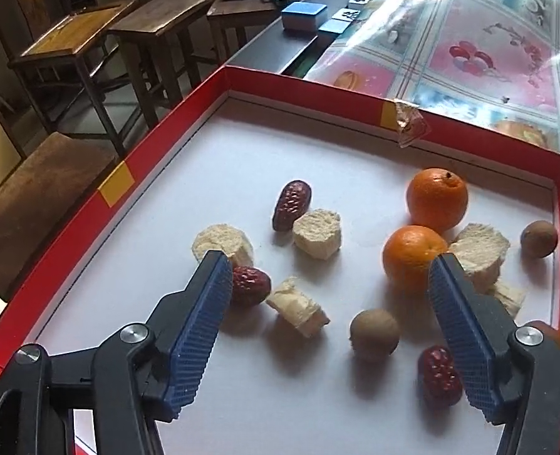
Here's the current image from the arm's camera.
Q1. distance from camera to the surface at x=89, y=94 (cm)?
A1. 116 cm.

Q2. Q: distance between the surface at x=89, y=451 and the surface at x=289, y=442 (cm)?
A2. 10 cm.

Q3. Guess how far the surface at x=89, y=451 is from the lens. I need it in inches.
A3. 6 in.

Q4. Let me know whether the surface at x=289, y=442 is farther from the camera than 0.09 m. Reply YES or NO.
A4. YES.

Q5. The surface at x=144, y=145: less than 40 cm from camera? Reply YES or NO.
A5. YES.

